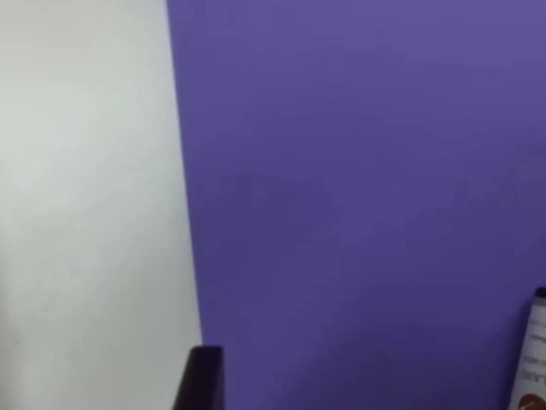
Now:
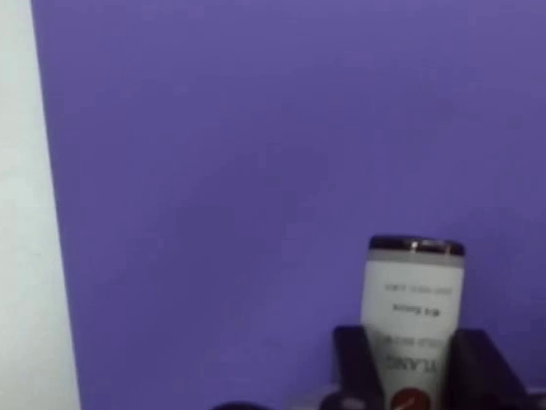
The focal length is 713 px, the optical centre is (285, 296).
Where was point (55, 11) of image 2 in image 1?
[211, 79]
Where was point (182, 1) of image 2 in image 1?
[323, 68]
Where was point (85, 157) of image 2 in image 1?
[238, 208]
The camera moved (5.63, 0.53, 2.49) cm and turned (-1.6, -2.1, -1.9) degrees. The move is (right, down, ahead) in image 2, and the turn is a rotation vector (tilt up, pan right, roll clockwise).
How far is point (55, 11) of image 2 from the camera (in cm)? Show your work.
Same point in image 1: (211, 79)
Lens distortion: small
With the camera's turn undone = (211, 79) rotated by (1.6, 2.1, 1.9) degrees = (244, 56)
Disparity in x = 244 - 55 = 189 px
Pixels from centre = 244 - 285 = -41 px
Depth = (focal length * move right - pixels from centre * move ahead) / disparity = (713 * 5.63 - (-41) * 2.49) / 189 = (4014.19 - (-102.09)) / 189 = 4116.28 / 189 = 21.8 cm
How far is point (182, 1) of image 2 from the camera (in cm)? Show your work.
Same point in image 1: (323, 68)
Lens distortion: small
With the camera's turn undone = (323, 68) rotated by (1.6, 2.1, 1.9) degrees = (358, 47)
Disparity in x = 358 - 182 = 176 px
Pixels from centre = 358 - 285 = 73 px
Depth = (focal length * move right - pixels from centre * move ahead) / disparity = (713 * 5.63 - 73 * 2.49) / 176 = (4014.19 - 181.77) / 176 = 3832.42 / 176 = 21.8 cm
